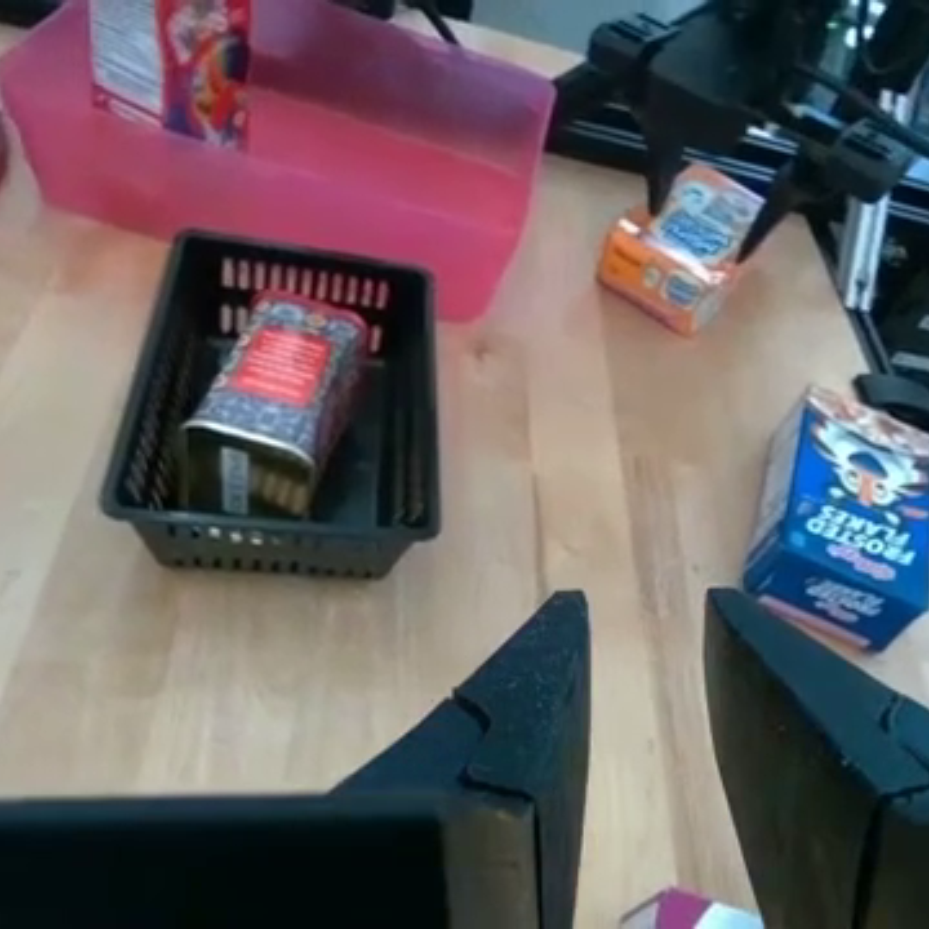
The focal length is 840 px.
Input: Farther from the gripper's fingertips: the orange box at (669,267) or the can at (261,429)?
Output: the orange box
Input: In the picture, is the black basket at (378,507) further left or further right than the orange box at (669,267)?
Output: left
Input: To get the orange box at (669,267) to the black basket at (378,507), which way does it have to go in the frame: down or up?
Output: down
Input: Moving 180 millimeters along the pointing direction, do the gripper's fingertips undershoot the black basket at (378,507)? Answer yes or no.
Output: yes
